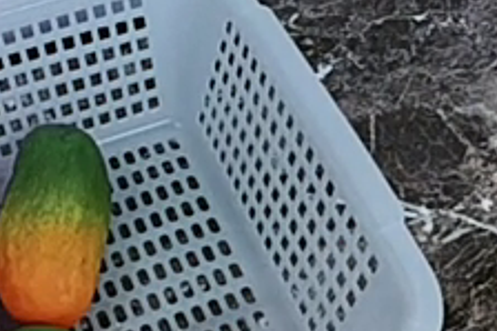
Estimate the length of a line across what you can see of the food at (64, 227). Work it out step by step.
Actual size ≈ 5.5 cm
Edge pixels: (0, 213), (106, 237)
Size in pixels = √((106 − 0)² + (237 − 213)²) = 109 px
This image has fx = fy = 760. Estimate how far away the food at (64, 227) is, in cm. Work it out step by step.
Distance from the camera = focal length × actual size / size in pixels = 760 × 5.5 / 109 = 38.3 cm
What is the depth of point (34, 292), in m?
0.344
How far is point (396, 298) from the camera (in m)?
0.301
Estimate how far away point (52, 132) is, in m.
0.398
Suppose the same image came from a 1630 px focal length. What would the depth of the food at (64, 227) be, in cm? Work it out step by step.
Distance from the camera = focal length × actual size / size in pixels = 1630 × 5.5 / 109 = 82.2 cm
